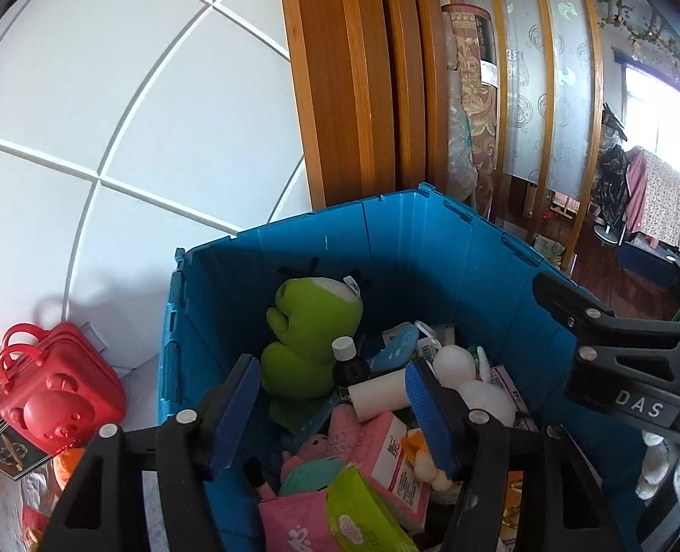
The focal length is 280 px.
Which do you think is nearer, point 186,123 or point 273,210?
point 186,123

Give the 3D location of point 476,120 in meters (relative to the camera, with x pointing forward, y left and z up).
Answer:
(0.792, -0.475, 0.542)

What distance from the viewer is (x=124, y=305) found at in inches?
18.25

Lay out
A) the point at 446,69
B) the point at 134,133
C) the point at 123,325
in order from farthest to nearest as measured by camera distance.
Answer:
the point at 446,69 > the point at 123,325 > the point at 134,133

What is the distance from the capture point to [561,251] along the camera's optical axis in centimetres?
106.0

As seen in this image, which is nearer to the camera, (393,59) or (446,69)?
(393,59)

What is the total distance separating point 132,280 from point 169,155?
26.1 centimetres

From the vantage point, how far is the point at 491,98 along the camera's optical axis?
2.448 ft

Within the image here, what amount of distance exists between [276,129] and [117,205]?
0.364 meters

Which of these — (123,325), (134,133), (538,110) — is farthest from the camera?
(538,110)

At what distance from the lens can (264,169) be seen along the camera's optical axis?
1.896 feet

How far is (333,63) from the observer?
1.461 feet

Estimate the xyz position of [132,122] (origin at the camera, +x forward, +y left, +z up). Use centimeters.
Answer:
(34.4, 36.0, 27.8)

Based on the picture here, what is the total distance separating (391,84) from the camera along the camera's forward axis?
0.549 metres

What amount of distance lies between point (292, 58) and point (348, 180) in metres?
0.298

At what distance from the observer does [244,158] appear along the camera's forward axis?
53.4cm

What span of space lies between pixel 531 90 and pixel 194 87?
1.186 m

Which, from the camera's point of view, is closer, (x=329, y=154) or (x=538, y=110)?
(x=329, y=154)

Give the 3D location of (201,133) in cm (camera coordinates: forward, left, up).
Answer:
(44.8, 26.2, 27.7)

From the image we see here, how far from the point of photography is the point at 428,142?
0.726 metres

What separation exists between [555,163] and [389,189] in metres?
0.847

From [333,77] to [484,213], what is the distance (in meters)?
0.830

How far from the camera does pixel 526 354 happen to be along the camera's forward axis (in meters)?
0.281
